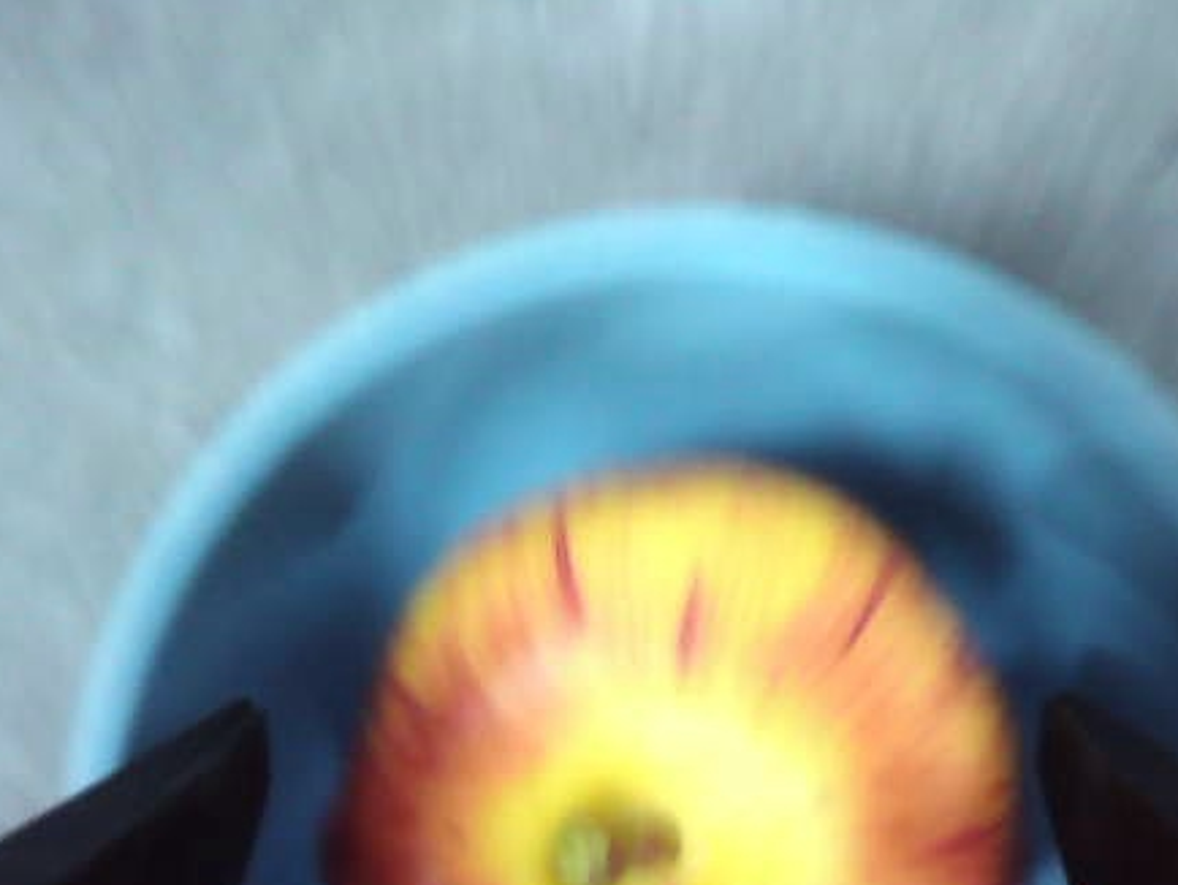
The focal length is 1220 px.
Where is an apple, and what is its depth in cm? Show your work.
Pixel: (671, 834)
Endpoints: (346, 780), (1016, 780)
Apparent size = 1016 - 346 = 670 px
Physical size ≈ 6.1 cm
Distance = focal length × physical size / apparent size = 1220 × 6.1 / 670 = 11.1 cm
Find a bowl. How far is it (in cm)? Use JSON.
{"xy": [1111, 563], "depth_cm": 13.0}
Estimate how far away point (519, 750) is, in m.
0.107
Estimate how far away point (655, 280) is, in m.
0.127
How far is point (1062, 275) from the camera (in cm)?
17.3
